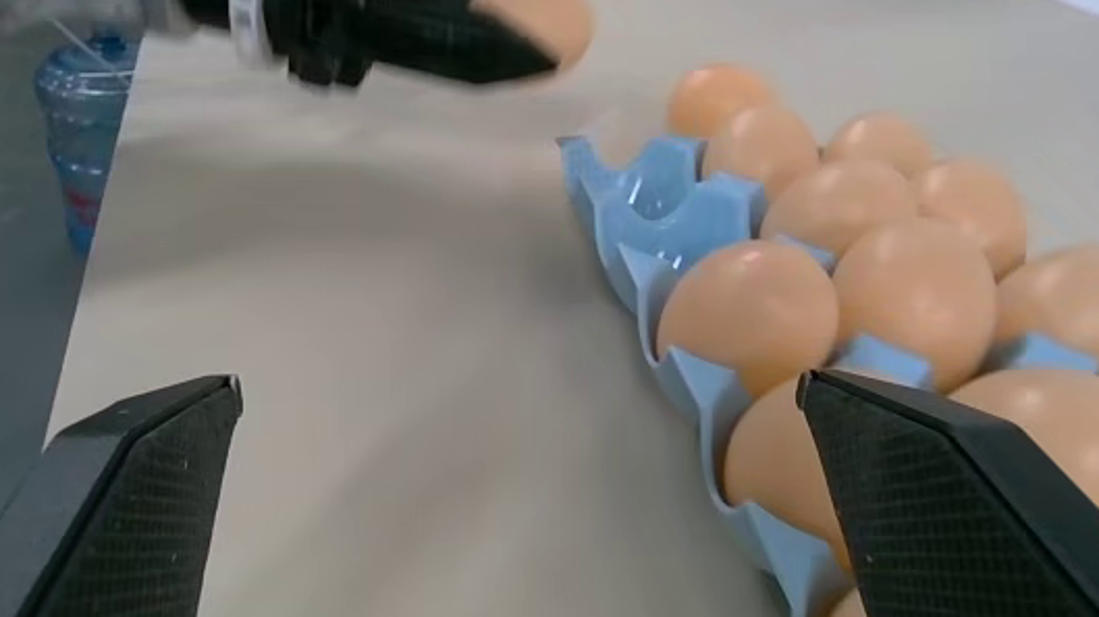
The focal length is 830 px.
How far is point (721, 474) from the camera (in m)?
0.19
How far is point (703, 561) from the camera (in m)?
0.19
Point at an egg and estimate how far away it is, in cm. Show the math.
Location: (751, 306)
Edges: (679, 281), (832, 345)
Size in the image = sqrt((832 - 679)^2 + (345 - 281)^2) = 166 px
Physical size ≈ 4.1 cm
Distance = focal length * physical size / size in the image = 830 * 4.1 / 166 = 20.5 cm
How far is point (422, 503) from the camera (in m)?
0.20
